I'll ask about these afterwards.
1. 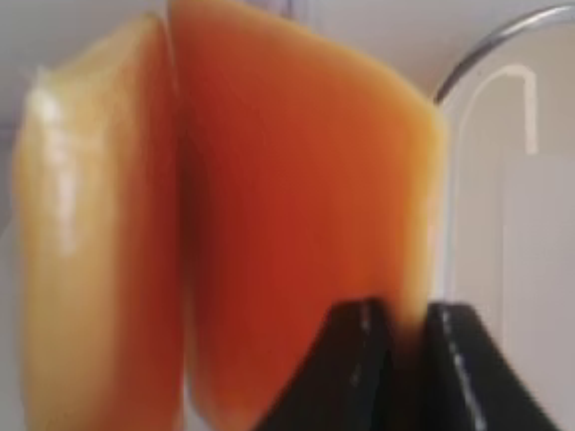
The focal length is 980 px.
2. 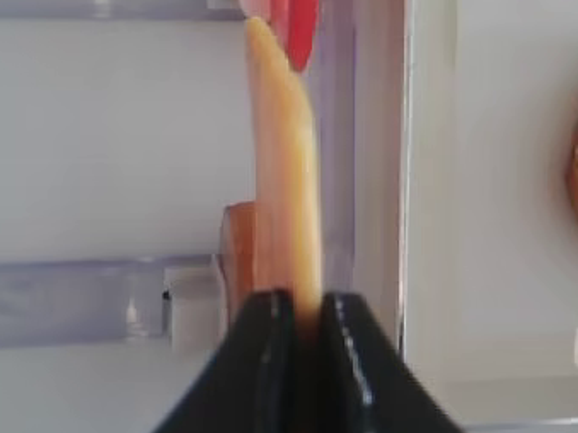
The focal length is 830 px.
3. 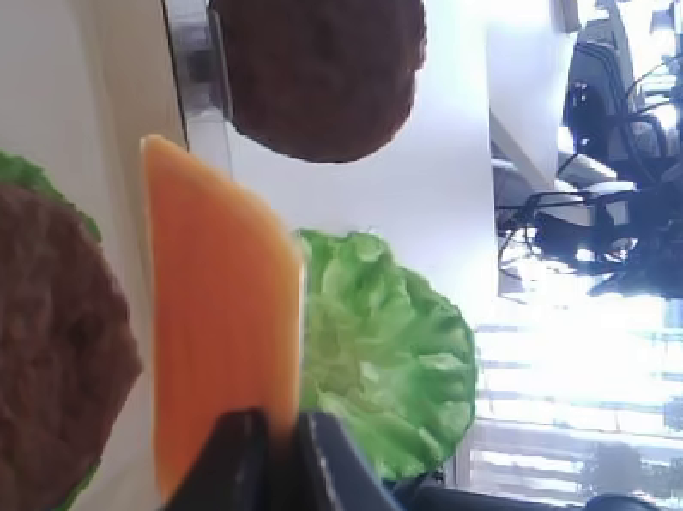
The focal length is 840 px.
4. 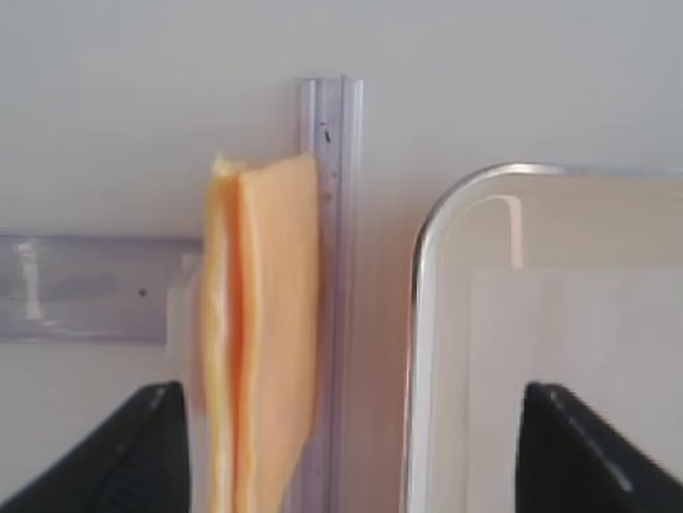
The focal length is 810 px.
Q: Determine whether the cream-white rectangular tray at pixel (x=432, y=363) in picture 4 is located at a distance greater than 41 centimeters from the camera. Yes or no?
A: no
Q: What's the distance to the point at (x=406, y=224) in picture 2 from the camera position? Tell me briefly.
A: 34.2 centimeters or so.
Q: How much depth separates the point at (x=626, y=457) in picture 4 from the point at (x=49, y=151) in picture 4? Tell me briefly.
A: 15.6 centimeters behind.
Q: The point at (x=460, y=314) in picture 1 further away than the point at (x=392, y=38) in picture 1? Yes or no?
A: no
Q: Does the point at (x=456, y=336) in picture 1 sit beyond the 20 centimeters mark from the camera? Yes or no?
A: no
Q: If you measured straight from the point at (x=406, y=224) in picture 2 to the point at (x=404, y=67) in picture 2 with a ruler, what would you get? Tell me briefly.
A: Roughly 6.4 centimeters.
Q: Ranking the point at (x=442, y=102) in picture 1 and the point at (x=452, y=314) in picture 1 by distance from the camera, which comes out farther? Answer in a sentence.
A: That would be the point at (x=442, y=102) in picture 1.
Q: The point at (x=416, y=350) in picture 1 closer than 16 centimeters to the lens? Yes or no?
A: yes
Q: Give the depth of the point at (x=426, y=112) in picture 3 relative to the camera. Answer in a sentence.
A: It's about 59.0 centimeters away.
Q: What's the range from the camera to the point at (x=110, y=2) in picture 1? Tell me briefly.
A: Looks like 18.8 centimeters.
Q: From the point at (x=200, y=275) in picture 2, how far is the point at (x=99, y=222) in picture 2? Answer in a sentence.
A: They're about 4.7 centimeters apart.
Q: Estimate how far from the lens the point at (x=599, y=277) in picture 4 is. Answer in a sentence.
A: It's roughly 26.2 centimeters from the lens.
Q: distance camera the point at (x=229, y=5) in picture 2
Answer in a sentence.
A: The depth is 31.9 centimeters.
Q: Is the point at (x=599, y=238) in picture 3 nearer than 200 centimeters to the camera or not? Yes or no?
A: yes
